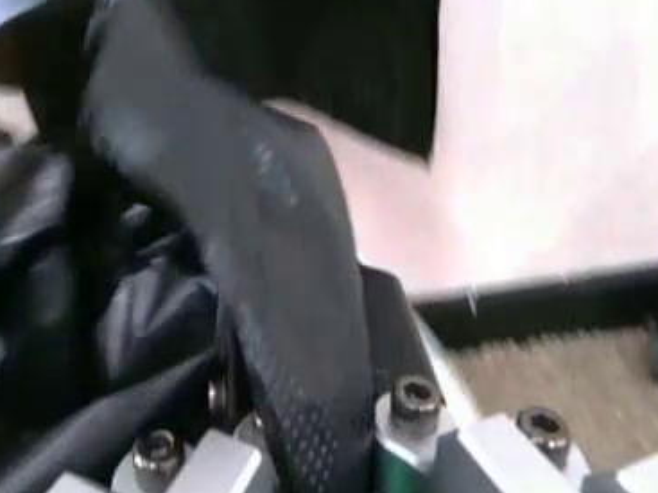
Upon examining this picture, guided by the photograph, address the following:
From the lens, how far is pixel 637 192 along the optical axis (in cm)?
48.6

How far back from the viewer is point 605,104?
44.9 centimetres

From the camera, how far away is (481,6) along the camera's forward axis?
0.411m

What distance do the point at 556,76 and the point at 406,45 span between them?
145 millimetres

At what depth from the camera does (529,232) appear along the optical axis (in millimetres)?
500

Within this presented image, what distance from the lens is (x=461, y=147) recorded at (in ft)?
1.518

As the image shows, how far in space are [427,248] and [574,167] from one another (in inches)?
4.66

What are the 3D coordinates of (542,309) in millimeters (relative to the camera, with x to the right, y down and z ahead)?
(185, 42, 544)

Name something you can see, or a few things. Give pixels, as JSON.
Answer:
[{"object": "garbage bag", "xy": [284, 268]}]

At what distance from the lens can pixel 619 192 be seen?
1.593 ft

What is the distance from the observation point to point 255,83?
1.366 feet

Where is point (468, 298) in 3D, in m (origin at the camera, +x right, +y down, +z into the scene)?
(0.121, 0.035, 0.539)

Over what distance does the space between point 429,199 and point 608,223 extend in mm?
142

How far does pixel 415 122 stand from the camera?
0.369m

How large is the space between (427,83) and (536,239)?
0.648 feet

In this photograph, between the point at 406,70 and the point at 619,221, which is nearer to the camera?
the point at 406,70
